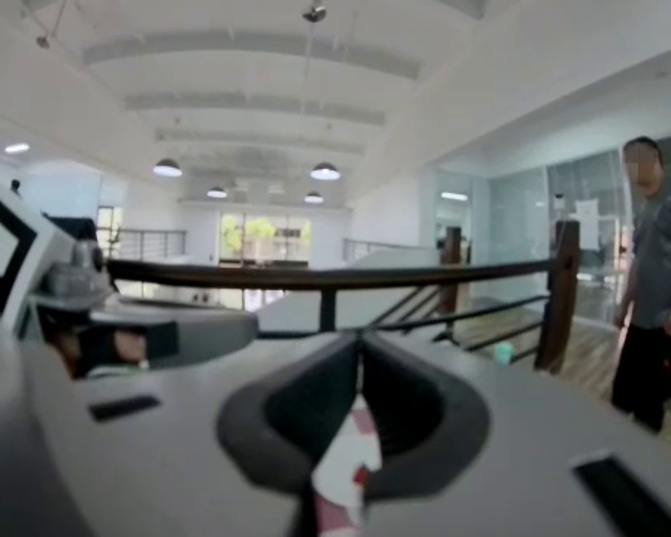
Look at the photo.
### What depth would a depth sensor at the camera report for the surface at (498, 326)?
2.51 meters

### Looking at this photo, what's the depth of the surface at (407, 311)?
2.47 meters

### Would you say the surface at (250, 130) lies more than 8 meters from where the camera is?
no

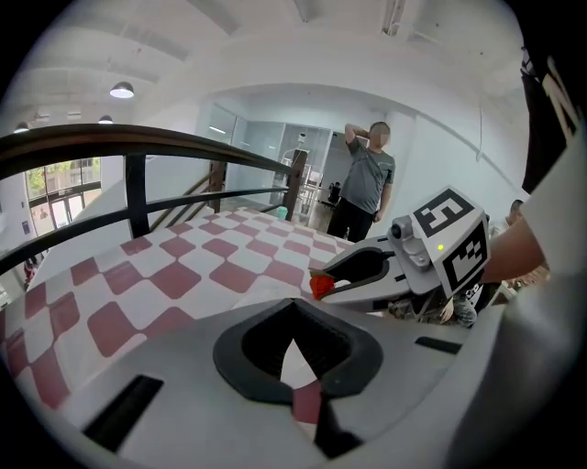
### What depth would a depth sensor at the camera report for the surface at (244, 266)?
0.29 meters

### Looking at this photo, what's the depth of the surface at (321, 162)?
3.16 meters

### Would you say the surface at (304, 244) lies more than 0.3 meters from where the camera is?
yes

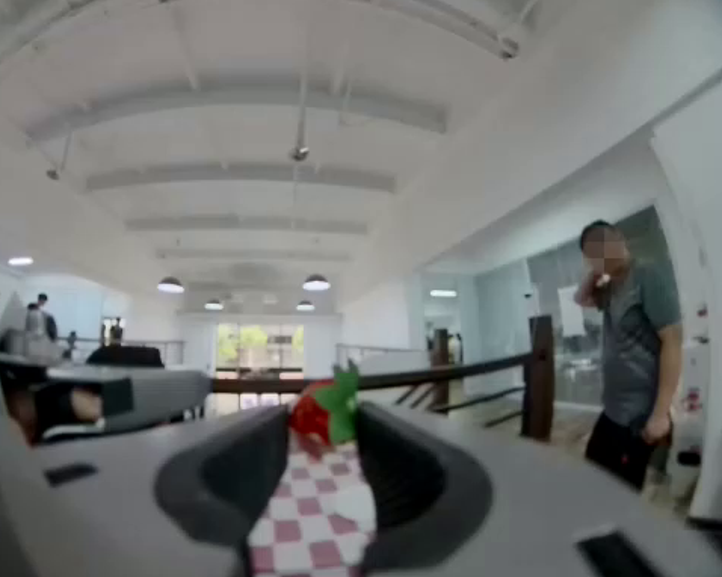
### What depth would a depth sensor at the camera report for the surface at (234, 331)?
5.77 meters

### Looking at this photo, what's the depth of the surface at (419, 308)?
3.99 meters

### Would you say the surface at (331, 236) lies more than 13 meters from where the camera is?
no

